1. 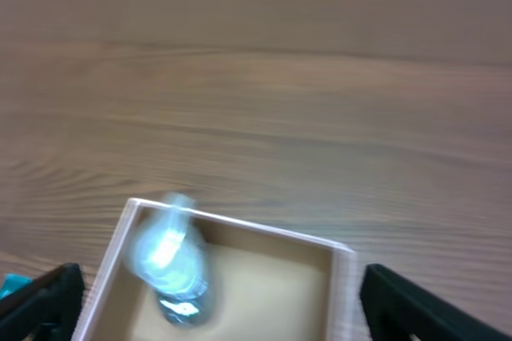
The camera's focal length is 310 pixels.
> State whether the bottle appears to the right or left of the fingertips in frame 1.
Left.
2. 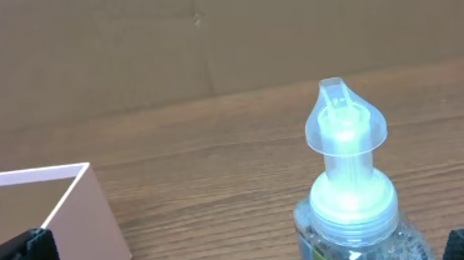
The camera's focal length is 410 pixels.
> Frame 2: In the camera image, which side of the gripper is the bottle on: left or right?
Right.
